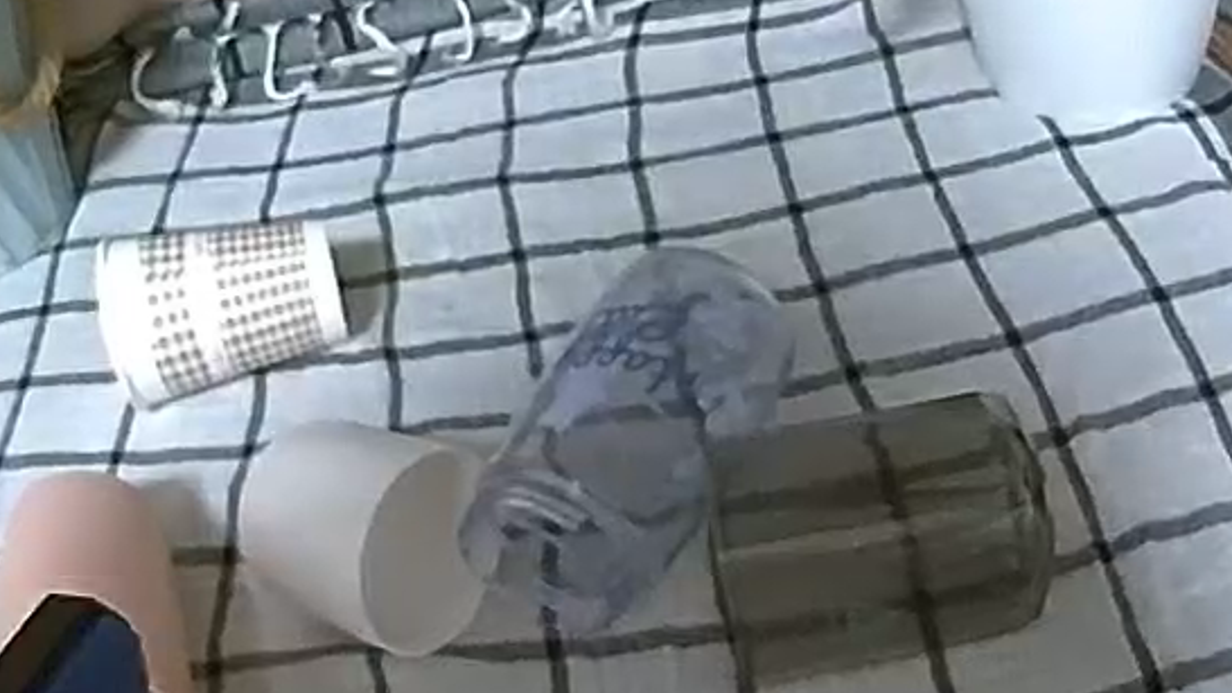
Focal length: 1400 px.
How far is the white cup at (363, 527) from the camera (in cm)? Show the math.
Physical size ≈ 6.2 cm
Edges: (341, 630), (386, 429)
Size in pixels = √((386 - 341)² + (630 - 429)²) = 206 px
Depth = focal length · physical size / size in pixels = 1400 · 6.2 / 206 = 42.1 cm
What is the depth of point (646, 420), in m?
0.41
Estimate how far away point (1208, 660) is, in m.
0.37
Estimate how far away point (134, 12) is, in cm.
72.6
